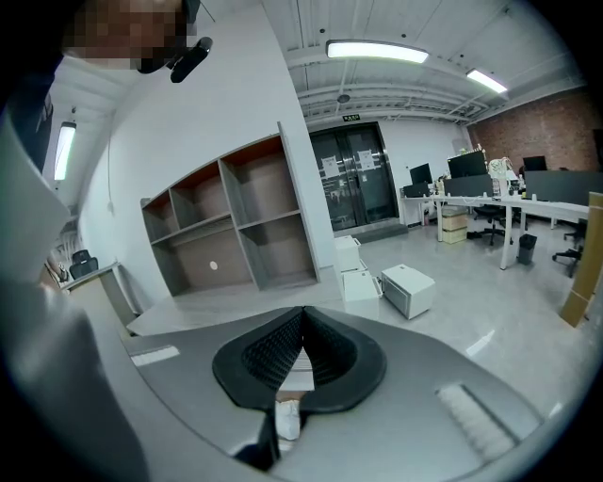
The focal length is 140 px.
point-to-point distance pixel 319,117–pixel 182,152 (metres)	3.0
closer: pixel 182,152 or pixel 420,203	pixel 182,152
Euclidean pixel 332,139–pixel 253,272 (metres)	3.6
